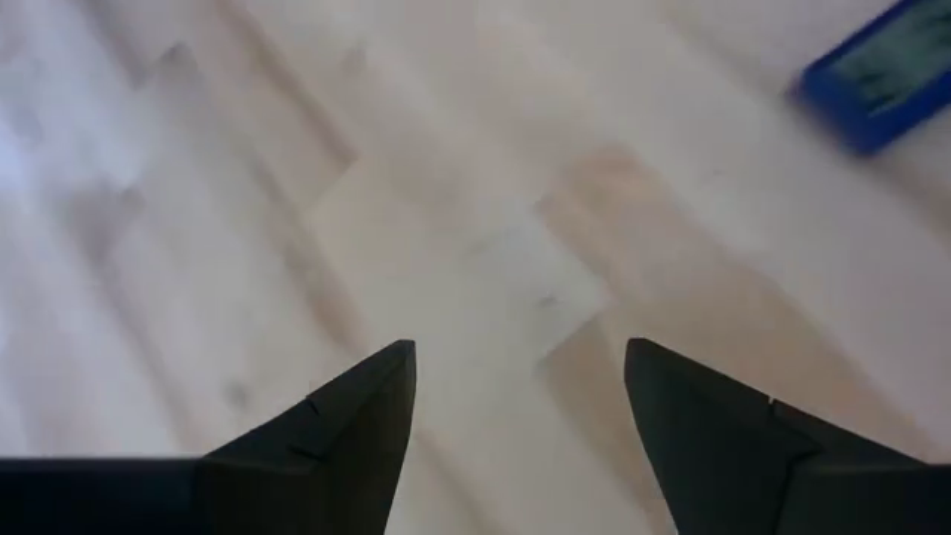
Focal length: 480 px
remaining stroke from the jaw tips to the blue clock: 4.6 cm
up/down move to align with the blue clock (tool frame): Up by 5.9 cm
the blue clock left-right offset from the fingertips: Right by 10.1 cm
